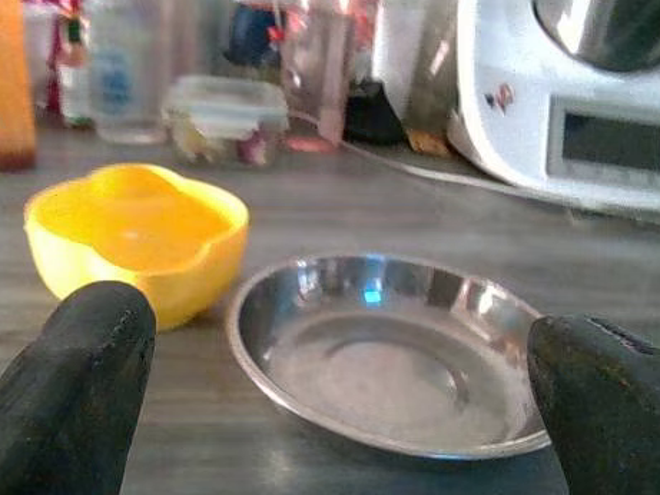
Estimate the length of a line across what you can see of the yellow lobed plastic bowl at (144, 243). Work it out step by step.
Actual span ≈ 10.6 cm
Edge pixels: (25, 206), (239, 273)
Apparent span = √((239 - 25)² + (273 - 206)²) = 224 px
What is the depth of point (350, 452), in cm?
22.1
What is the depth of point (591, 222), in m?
0.528
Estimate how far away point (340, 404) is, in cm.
24.9
